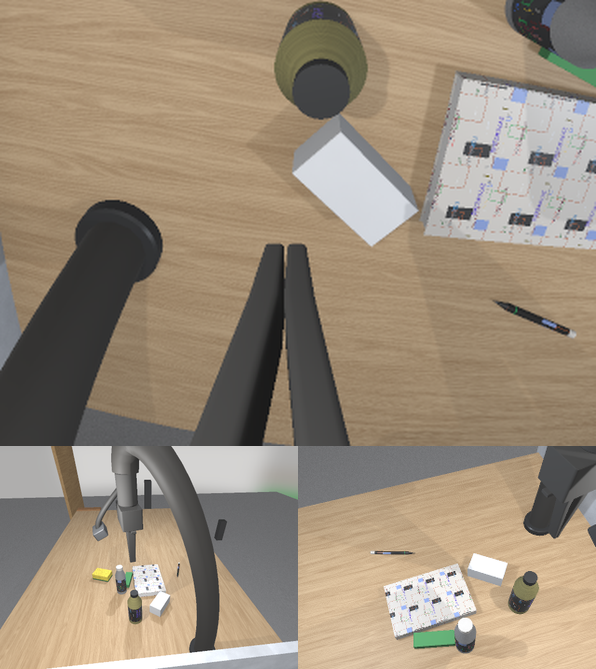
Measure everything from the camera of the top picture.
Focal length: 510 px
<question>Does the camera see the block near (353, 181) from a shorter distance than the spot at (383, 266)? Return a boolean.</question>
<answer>True</answer>
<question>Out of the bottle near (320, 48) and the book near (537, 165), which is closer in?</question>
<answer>The bottle is closest.</answer>
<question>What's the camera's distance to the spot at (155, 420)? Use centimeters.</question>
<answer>Its depth is about 66.5 centimeters.</answer>
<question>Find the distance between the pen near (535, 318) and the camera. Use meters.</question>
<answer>0.531 meters from the camera.</answer>
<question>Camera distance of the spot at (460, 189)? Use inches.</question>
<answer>16.9 inches, roughly.</answer>
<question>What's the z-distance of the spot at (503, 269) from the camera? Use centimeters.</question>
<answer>50.5 centimeters.</answer>
